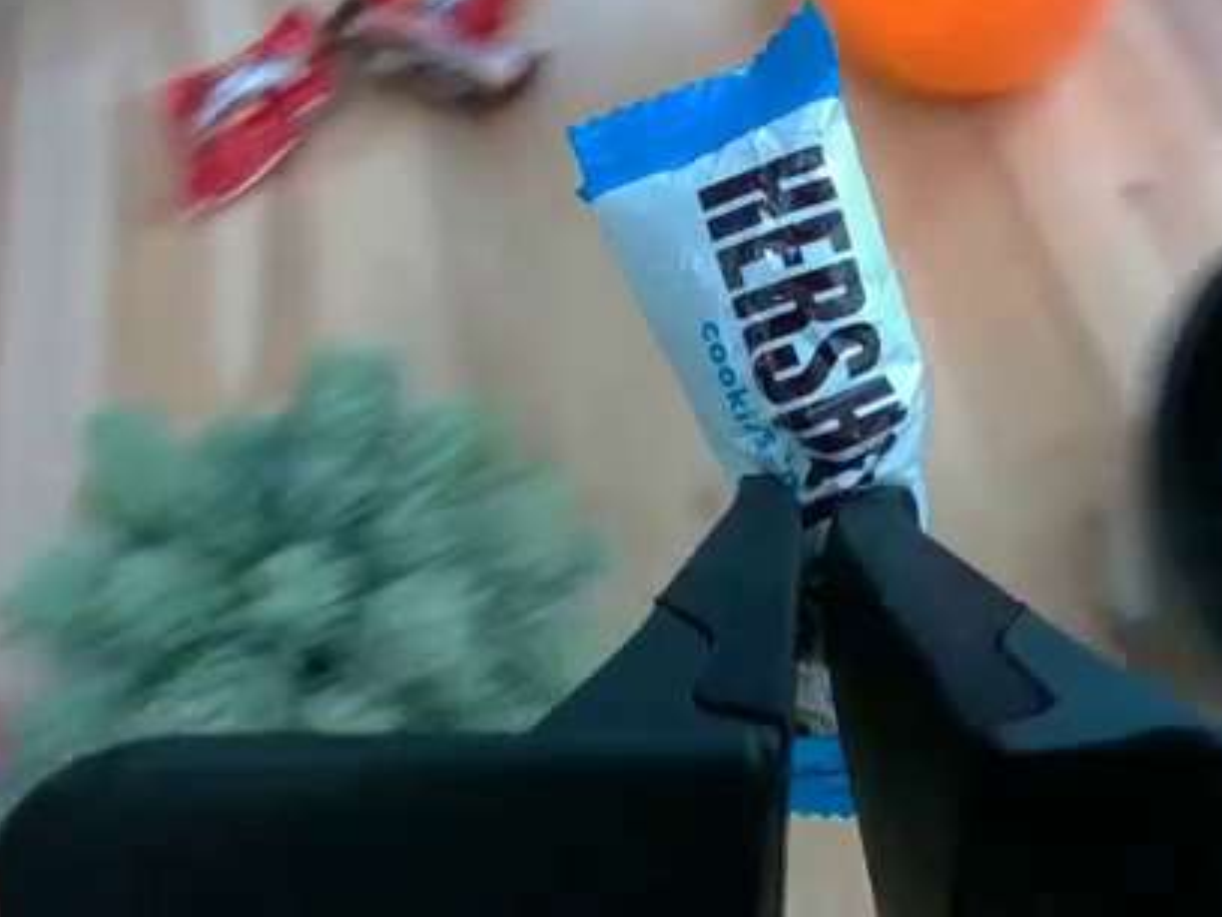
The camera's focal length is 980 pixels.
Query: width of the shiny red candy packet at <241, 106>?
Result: roughly 46 millimeters
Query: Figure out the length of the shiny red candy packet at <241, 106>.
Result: roughly 73 millimeters
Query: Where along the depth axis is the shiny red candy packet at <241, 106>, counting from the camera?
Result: roughly 396 millimeters
